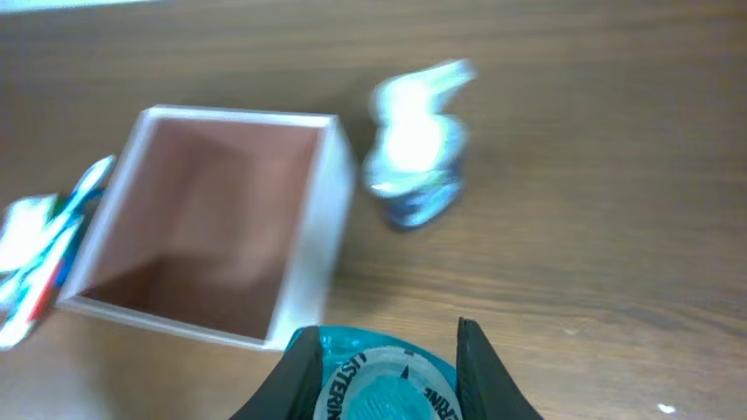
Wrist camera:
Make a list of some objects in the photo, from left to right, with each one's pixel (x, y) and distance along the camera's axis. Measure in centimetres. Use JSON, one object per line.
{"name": "white open box", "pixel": [209, 224], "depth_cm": 41.8}
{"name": "clear plastic bottle", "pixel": [413, 166], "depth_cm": 26.8}

